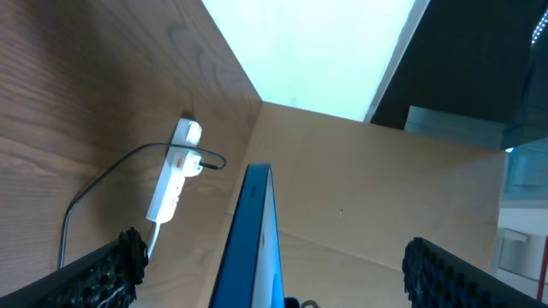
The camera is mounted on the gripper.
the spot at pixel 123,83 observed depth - 0.392 metres
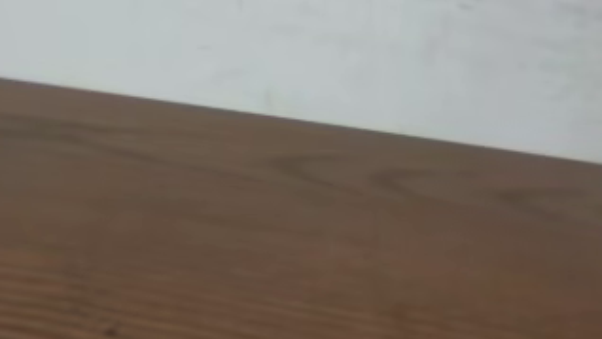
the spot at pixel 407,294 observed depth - 0.394 metres
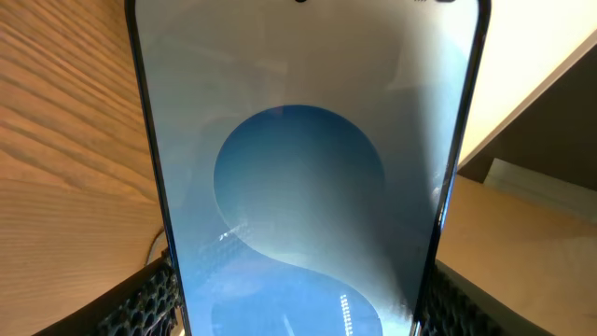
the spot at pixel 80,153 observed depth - 0.256 metres
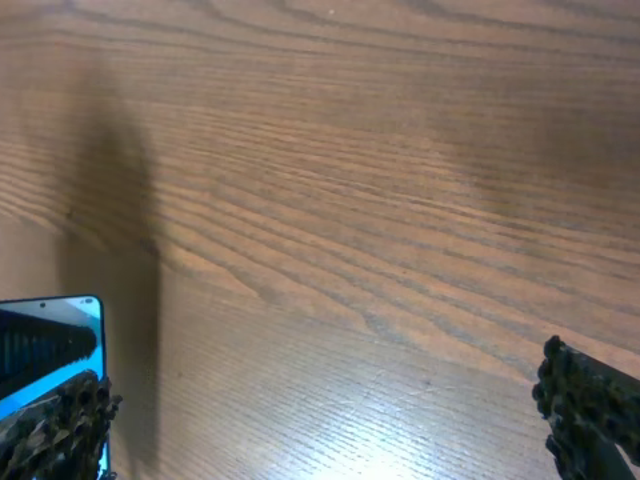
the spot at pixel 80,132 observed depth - 0.421 metres
